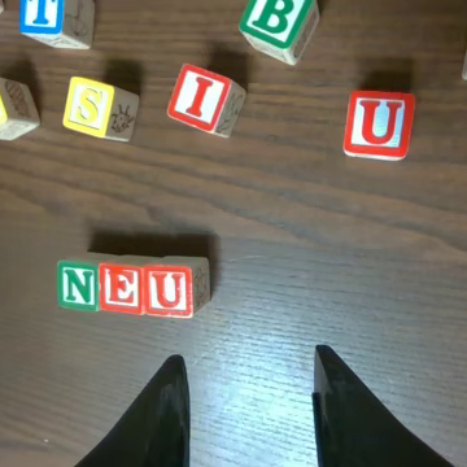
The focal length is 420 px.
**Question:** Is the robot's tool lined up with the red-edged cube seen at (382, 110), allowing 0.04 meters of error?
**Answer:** Nope

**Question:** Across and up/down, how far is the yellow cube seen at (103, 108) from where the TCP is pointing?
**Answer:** Left 0.079 meters, up 0.035 meters

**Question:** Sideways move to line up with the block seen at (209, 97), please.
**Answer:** Left 0.016 meters

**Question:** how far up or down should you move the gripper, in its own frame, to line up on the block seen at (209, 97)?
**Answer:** Up 0.043 meters

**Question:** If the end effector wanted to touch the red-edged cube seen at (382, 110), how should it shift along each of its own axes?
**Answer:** Right 0.068 meters, up 0.040 meters, forward 0.135 meters

